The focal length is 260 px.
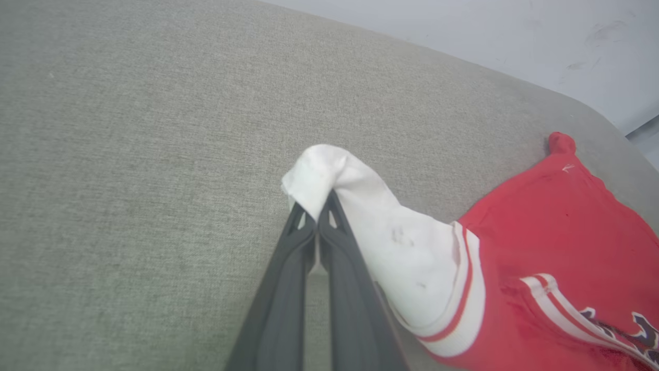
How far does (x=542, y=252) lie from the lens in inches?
8.16

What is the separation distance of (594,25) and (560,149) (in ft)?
1.825

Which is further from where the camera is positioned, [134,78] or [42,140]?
[134,78]

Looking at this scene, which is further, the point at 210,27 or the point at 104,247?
the point at 210,27

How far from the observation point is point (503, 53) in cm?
61.1

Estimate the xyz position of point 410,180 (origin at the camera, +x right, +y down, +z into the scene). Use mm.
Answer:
(66, -5, 211)

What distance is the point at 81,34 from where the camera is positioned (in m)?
0.202

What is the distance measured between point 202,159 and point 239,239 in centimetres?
6.2

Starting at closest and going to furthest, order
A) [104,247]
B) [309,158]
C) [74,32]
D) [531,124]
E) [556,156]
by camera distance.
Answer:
1. [309,158]
2. [104,247]
3. [74,32]
4. [556,156]
5. [531,124]

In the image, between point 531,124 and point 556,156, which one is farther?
point 531,124

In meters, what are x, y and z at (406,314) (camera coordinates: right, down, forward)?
(0.035, 0.060, 0.120)

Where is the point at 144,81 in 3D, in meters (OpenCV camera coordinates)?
(-0.144, -0.081, 0.190)

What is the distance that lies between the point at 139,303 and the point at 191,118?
0.123 metres

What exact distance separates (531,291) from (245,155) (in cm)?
21.2

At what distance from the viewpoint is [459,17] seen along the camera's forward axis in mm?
537

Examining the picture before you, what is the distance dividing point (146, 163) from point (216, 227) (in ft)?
0.205

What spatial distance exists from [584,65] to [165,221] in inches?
38.62

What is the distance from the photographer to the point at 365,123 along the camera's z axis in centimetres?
23.3

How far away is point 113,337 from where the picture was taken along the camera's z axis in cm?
11.6

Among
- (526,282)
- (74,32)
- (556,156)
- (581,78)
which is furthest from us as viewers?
(581,78)

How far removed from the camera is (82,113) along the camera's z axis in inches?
6.37

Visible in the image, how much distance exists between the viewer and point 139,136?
0.164m

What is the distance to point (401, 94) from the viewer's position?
280 mm
